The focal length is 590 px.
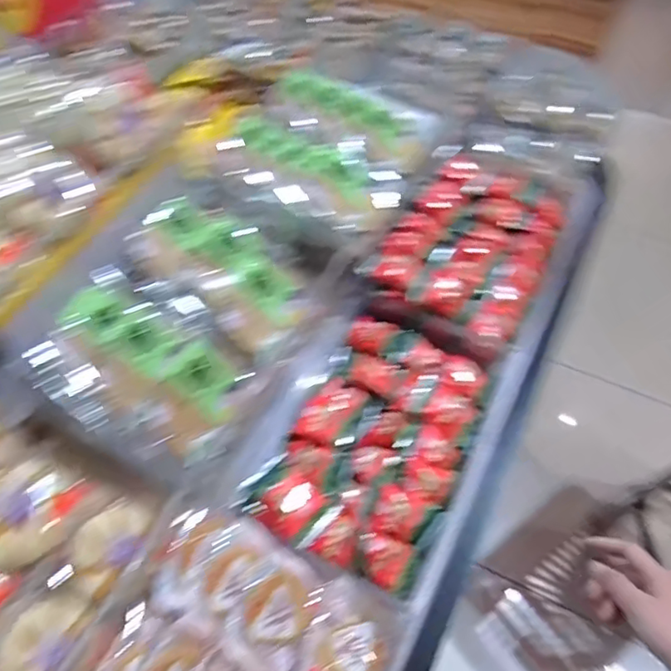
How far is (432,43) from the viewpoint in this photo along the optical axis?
39.29 inches

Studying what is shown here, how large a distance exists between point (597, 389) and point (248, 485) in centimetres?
139.3

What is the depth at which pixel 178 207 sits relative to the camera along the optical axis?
648mm

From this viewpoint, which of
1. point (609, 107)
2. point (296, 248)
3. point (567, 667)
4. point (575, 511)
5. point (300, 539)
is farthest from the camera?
point (575, 511)

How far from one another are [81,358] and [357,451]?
287mm

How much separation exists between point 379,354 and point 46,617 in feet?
1.36

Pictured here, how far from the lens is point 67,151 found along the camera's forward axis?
54.3 centimetres

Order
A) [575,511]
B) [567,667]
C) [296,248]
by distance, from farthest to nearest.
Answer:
[575,511] > [567,667] > [296,248]

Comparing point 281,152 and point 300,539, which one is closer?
point 300,539

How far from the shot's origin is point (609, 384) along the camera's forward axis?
1692 mm

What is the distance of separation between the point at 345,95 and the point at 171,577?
1.962 feet

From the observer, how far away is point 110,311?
1.825 feet

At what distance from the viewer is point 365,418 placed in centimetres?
67.6

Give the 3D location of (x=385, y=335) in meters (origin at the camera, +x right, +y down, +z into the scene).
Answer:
(0.059, 0.000, 0.699)

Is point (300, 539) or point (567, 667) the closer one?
point (300, 539)

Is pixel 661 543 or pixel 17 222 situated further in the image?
pixel 661 543

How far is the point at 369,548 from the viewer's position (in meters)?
0.56

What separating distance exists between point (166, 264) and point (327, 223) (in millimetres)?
186

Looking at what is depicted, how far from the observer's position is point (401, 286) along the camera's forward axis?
69.7 centimetres

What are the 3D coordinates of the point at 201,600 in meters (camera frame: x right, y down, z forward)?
(-0.113, 0.224, 0.498)

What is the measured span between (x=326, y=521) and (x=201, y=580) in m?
0.14

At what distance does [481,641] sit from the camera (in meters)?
1.28

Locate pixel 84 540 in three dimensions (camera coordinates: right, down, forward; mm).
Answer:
(-201, 164, 473)
